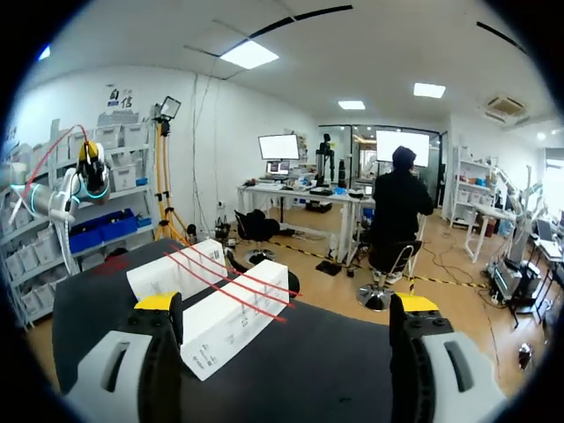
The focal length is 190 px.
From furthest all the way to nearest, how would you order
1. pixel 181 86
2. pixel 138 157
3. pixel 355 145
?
pixel 355 145, pixel 181 86, pixel 138 157

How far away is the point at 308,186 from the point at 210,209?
171.3 cm

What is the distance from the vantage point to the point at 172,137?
2.036 metres

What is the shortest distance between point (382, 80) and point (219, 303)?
361.1 cm

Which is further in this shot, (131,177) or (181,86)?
(181,86)

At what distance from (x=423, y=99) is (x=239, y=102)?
12.107ft

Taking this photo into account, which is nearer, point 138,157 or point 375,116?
point 138,157

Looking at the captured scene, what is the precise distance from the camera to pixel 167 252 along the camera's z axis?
0.643 m

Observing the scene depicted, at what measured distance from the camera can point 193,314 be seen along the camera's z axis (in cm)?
23.8

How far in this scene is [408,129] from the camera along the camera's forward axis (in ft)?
13.732

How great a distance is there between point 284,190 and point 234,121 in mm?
1858

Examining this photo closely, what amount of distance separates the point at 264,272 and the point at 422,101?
4.413 m

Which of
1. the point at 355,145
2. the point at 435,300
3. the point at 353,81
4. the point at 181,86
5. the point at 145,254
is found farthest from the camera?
the point at 355,145

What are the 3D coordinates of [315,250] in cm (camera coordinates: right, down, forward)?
(37.2, 44.3, 230.6)

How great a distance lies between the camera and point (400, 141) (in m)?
1.574

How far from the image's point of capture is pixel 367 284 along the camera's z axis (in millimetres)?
1582

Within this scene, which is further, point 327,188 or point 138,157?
point 327,188

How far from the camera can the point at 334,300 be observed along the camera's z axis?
140.9 cm

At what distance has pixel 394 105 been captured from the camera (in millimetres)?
3256

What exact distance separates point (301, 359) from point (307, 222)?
3.196 metres

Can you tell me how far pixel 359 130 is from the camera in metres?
5.147

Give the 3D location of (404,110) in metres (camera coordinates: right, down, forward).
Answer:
(2.974, -2.640, 3.408)

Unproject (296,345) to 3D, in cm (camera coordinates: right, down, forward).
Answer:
(1.9, 25.0, 29.6)
